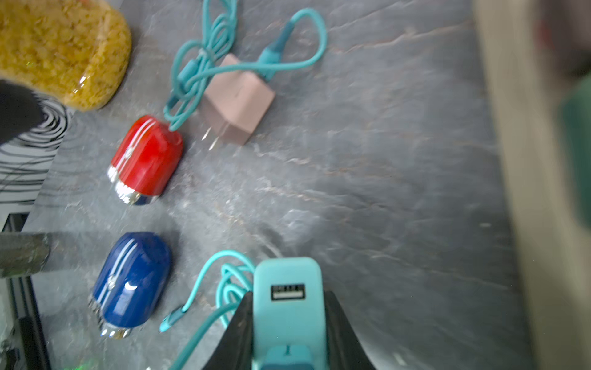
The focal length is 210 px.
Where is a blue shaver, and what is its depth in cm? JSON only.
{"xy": [134, 273], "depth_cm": 15.8}
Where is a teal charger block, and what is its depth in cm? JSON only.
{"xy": [288, 293], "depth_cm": 7.5}
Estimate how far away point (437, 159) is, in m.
0.106
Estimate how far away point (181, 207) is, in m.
0.187
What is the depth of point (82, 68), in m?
0.238
